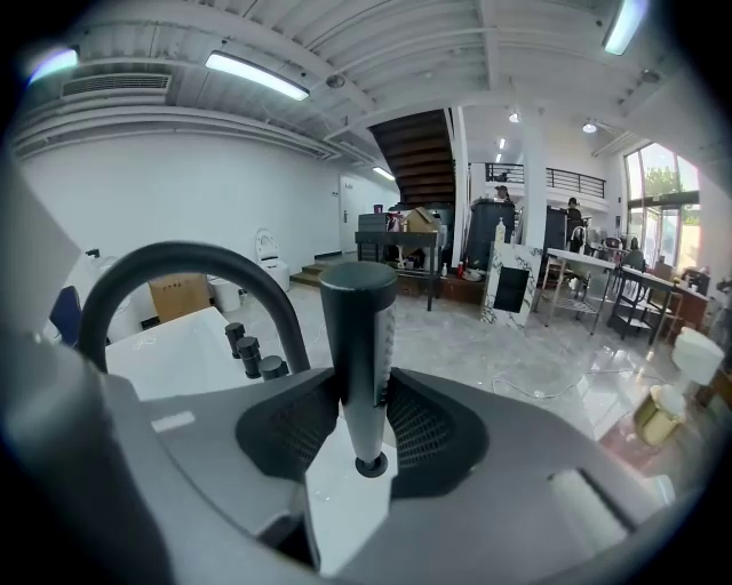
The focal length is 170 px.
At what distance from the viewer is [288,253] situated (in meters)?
3.160

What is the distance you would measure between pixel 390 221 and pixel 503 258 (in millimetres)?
1653

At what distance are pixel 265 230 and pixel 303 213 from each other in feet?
3.134

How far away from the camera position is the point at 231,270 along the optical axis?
117mm

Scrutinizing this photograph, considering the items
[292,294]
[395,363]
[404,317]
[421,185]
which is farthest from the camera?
[421,185]

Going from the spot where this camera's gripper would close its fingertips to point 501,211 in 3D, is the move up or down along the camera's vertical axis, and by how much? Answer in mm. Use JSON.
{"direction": "up", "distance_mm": 980}

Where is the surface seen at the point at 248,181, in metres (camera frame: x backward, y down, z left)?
(-2.222, -1.702, 1.863)

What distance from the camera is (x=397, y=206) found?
3152 millimetres

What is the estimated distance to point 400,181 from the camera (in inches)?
138.79

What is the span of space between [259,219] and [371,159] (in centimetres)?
298.5

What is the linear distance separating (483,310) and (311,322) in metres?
1.770

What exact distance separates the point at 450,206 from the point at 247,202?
11.450ft

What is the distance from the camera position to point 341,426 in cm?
23.5

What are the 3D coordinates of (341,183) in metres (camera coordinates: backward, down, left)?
(-4.001, -2.632, 0.592)

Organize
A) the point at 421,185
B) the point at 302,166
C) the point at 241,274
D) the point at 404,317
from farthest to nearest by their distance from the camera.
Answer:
the point at 421,185
the point at 302,166
the point at 404,317
the point at 241,274

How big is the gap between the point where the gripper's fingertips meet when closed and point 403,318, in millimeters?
1736

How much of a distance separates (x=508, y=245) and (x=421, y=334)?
3.828 feet

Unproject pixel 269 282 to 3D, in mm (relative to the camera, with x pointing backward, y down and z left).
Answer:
(-145, -4, 86)

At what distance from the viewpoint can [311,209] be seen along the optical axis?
343.6cm

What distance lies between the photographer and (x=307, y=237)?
346.9 centimetres

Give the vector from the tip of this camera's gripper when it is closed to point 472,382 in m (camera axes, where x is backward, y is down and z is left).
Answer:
(-0.811, 0.558, -0.697)

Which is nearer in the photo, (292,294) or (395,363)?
(395,363)

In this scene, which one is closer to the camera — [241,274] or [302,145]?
[241,274]

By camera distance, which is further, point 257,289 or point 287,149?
point 287,149

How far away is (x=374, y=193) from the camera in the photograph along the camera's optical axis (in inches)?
208.98

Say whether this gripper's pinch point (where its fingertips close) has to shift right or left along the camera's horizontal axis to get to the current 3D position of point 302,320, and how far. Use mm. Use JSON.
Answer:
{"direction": "left", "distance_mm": 655}

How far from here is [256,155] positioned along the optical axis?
2199 mm
